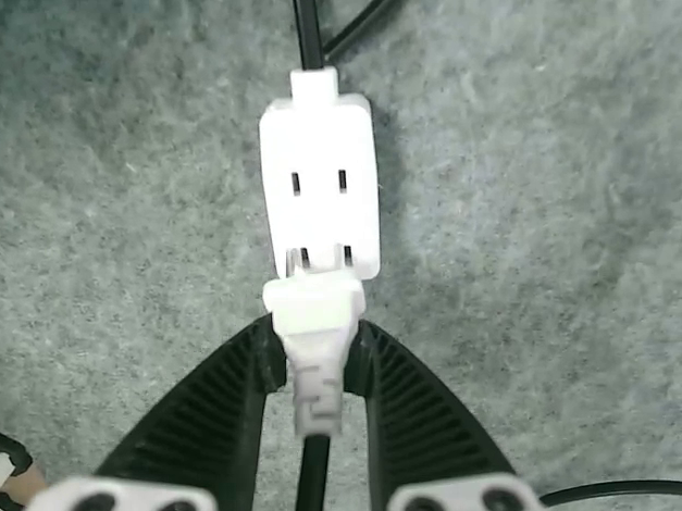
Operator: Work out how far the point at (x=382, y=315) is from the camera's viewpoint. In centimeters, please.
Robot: I'd say 16.4 centimeters.
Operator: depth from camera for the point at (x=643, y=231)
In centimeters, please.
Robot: Maybe 14.1 centimeters.
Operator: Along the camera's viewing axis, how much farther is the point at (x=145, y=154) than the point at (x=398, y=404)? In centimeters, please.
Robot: 4.5 centimeters more distance.
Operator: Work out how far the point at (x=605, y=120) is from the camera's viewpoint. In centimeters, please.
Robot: 12.7 centimeters from the camera.
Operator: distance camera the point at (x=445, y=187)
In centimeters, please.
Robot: About 14.0 centimeters from the camera.
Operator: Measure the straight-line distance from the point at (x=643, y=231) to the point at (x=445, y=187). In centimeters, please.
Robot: It's about 5.9 centimeters.
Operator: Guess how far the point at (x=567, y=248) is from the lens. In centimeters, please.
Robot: About 14.6 centimeters.
